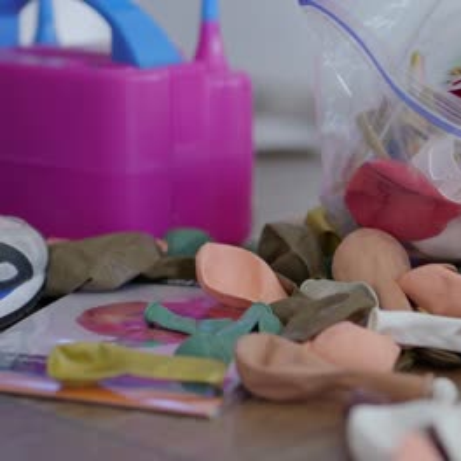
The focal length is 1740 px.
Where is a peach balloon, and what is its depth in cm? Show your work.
Position in the image: (315, 374)
Edges: (236, 360), (430, 393)
Span in pixels = √((430 - 236)² + (393 - 360)²) = 197 px
Real span ≈ 8.7 cm
Depth = focal length · real span / span in pixels = 1740 · 8.7 / 197 = 76.8 cm
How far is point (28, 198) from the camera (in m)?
1.05
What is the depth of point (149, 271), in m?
0.94
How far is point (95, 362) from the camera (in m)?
0.79
